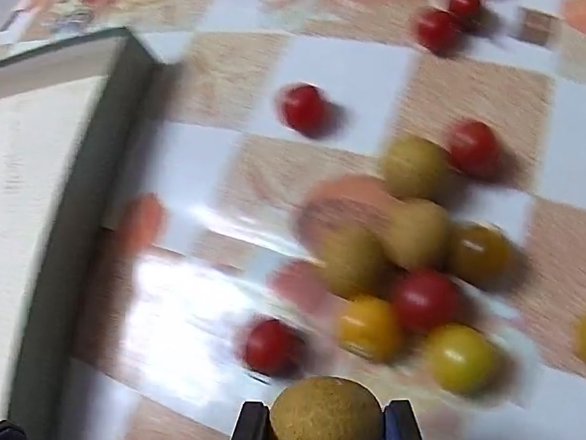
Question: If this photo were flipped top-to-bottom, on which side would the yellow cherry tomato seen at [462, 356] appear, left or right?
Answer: Right

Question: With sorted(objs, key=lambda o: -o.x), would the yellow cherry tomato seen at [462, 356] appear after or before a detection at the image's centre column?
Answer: Before

